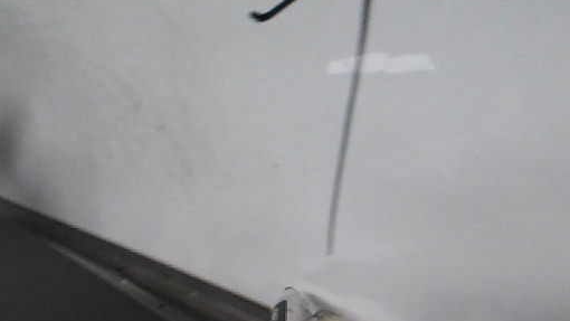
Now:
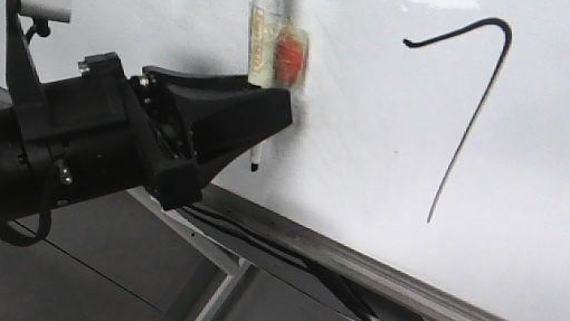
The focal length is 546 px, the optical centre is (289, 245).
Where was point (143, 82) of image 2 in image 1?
moved
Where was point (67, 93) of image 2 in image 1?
moved
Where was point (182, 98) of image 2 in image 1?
moved
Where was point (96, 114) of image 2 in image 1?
moved
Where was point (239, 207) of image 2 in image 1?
[127, 263]
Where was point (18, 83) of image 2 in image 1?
moved
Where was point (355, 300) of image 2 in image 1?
out of view
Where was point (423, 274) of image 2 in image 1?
out of view
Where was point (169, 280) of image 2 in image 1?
out of view
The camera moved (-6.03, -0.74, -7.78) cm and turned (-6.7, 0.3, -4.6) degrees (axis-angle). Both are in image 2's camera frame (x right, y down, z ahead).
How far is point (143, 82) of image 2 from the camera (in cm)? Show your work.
Same point in image 1: it moved, so can't triangulate
Depth by eye ~ 28.5 cm
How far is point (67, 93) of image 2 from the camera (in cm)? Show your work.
Same point in image 1: it moved, so can't triangulate
Depth by eye ~ 26.4 cm
